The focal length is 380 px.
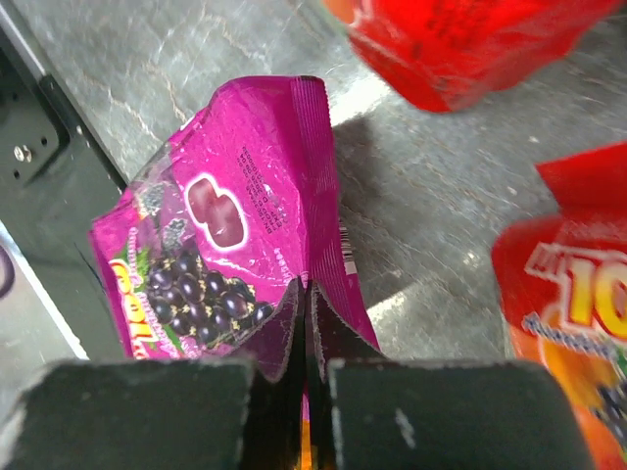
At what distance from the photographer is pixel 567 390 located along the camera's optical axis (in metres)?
0.15

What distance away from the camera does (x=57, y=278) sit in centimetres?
29.9

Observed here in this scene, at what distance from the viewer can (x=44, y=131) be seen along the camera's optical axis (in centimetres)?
27.0

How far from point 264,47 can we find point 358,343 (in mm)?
192

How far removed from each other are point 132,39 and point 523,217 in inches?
10.18

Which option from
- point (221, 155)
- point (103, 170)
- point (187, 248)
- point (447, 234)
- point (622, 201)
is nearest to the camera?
point (622, 201)

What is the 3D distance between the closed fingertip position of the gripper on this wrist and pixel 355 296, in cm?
2.2

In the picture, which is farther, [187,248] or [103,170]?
[103,170]

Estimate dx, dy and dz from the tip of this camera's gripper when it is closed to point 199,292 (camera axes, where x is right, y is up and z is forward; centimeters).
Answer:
(-5.0, -0.5, 2.8)

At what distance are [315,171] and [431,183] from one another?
8.5 cm

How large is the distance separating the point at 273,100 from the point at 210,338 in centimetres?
11.1

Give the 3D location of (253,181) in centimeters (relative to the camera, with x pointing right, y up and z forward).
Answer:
(-2.3, 2.1, 14.9)

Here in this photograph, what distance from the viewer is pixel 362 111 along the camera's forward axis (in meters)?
0.21

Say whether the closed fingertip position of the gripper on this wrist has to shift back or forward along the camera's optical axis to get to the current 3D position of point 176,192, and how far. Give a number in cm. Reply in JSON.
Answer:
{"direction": "forward", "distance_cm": 2.9}

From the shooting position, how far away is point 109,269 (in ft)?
0.70

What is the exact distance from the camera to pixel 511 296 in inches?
6.62

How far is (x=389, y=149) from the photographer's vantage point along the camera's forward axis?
0.21m

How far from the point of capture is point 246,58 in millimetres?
224

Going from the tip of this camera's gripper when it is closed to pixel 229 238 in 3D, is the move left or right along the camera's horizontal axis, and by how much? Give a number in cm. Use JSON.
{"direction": "left", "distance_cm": 3.3}

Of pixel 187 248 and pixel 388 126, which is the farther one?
pixel 388 126

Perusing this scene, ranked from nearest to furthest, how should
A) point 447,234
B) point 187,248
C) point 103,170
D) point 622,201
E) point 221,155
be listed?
point 622,201, point 221,155, point 187,248, point 447,234, point 103,170

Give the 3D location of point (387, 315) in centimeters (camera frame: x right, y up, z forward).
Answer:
(4.4, -4.7, 22.4)

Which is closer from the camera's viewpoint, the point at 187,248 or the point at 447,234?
the point at 187,248

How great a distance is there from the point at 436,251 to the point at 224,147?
12.5 centimetres

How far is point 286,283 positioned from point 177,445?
11.9 cm

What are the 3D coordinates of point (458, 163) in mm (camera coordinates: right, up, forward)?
(76, 38, 197)

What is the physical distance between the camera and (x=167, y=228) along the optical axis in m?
0.19
